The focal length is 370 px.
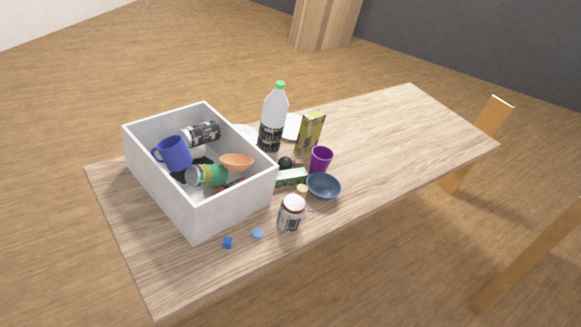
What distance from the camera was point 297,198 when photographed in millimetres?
1154

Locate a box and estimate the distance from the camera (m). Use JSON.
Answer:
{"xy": [309, 132], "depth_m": 1.401}

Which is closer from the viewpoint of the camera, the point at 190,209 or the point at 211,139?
the point at 190,209

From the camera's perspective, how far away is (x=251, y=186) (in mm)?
1101

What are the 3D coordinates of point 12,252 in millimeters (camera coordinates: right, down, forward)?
(-1245, 397, 1680)

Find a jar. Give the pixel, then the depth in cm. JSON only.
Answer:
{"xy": [291, 213], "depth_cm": 111.9}

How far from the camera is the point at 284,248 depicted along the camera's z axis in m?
1.133

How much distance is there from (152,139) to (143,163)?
0.519 feet

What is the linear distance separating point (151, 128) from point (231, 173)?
0.304 metres

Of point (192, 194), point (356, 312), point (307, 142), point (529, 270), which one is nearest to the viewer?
point (192, 194)

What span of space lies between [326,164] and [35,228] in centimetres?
144.7

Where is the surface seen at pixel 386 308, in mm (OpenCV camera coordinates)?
(471, 709, 1832)

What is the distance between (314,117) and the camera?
1370 mm

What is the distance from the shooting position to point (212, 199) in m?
0.997

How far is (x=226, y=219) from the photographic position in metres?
1.115

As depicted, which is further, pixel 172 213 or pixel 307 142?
pixel 307 142

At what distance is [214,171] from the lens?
3.680 feet

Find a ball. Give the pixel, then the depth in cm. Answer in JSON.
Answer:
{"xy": [284, 163], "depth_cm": 134.6}

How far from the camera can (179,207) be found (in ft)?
3.413

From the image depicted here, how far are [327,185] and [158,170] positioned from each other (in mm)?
594

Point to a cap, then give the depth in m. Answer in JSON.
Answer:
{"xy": [257, 233], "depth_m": 1.137}
